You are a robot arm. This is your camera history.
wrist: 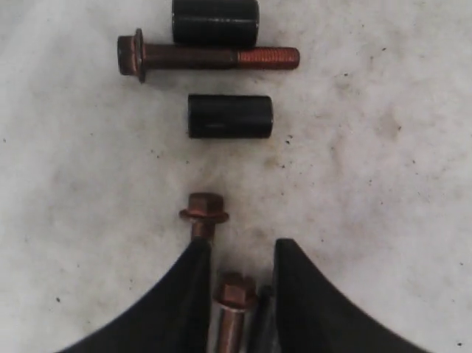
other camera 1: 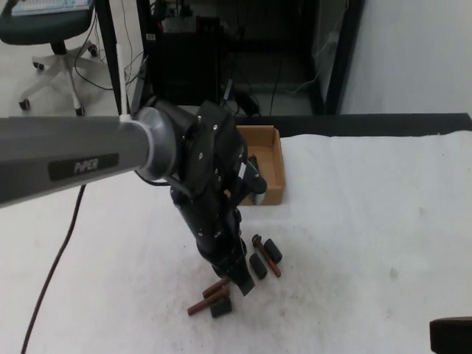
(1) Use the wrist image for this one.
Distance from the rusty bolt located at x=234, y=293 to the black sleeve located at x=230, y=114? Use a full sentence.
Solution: The real-world distance between the black sleeve located at x=230, y=114 and the rusty bolt located at x=234, y=293 is approximately 0.071 m.
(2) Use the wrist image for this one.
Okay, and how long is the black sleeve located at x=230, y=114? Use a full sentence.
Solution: Measured along its longest side, the black sleeve located at x=230, y=114 is about 0.033 m.
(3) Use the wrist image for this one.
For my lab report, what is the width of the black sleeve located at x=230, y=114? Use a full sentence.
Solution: To grasp the black sleeve located at x=230, y=114, the gripper must open about 0.017 m.
